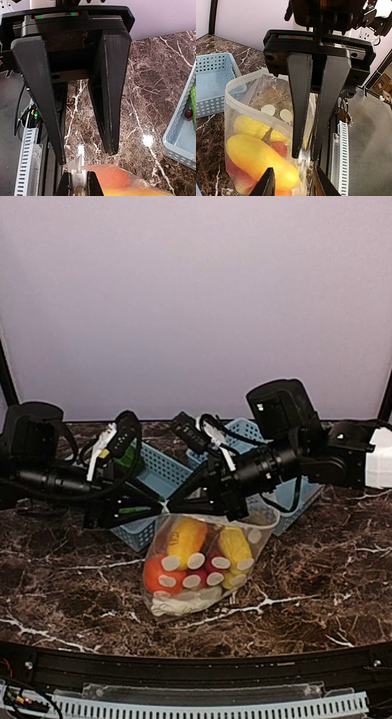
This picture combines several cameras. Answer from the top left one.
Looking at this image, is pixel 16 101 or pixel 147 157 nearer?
pixel 147 157

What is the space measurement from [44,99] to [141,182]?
10.99 inches

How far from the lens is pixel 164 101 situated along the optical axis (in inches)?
16.36

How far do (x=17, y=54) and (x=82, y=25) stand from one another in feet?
0.145

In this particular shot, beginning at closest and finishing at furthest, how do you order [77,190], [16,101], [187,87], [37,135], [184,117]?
[77,190] → [187,87] → [184,117] → [37,135] → [16,101]

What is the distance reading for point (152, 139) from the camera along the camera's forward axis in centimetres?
36.2

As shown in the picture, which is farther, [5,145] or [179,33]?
[179,33]

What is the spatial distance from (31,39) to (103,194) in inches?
3.57

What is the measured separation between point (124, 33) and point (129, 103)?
0.345 metres

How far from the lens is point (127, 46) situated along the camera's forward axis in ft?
0.343

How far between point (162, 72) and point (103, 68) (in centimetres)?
41.9

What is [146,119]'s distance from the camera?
1.300 ft

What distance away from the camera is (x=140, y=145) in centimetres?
36.1

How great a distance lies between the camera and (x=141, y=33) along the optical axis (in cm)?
59.8

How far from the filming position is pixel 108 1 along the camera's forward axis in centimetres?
50.5

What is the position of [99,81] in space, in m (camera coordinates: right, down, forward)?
(0.001, -0.013, 0.138)

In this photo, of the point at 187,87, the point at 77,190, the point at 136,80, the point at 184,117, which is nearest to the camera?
the point at 77,190

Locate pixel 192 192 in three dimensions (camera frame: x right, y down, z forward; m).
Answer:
(0.191, 0.184, 0.268)

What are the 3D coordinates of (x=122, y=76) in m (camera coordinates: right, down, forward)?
(0.015, -0.013, 0.104)

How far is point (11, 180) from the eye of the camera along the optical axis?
362 millimetres

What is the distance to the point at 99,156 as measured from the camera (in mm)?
366

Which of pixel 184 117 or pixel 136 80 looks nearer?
pixel 184 117

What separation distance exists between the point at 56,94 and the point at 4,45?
0.402m
